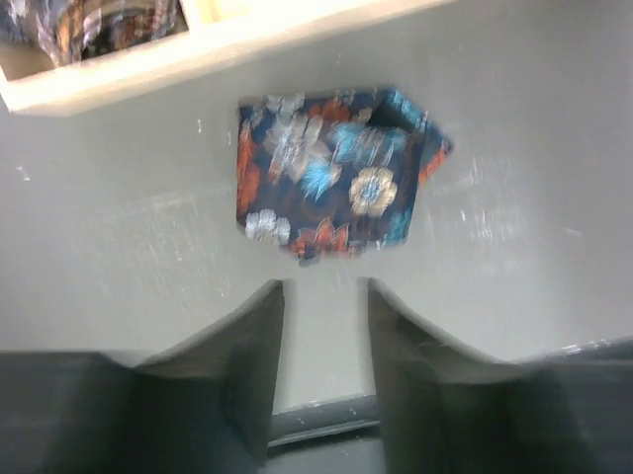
viewer distance to the tray wall at x=199, y=54 (inches):
8.7
camera depth of the surface at x=254, y=354 (inches):
3.5
3D dist the tray wall at x=199, y=54 to the surface at x=211, y=62 (inches):
0.9
distance camera to the surface at x=102, y=35 (inches):
7.6
